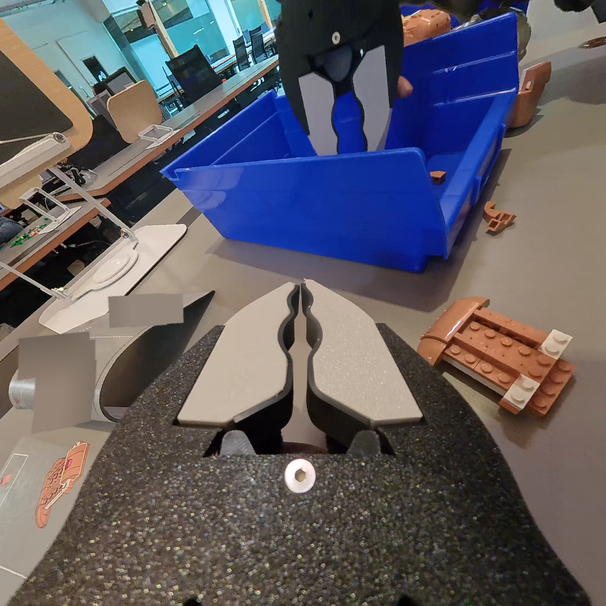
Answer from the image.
How much distance separates the camera from the surface at (267, 113), in cm?
~36.5 cm.

How much distance separates the camera from the instruction booklet at (62, 482), in cm?
~18.6 cm.

How much distance separates the camera from the white stand at (115, 262), in cm?
~40.9 cm.

How much distance separates the camera from the bin at (328, 210), in cm?
~19.3 cm.

How much distance separates the camera from the surface at (550, 249), in cm?
~17.9 cm.

How much distance separates the camera from the surface at (426, 150), in cm?
~30.1 cm.

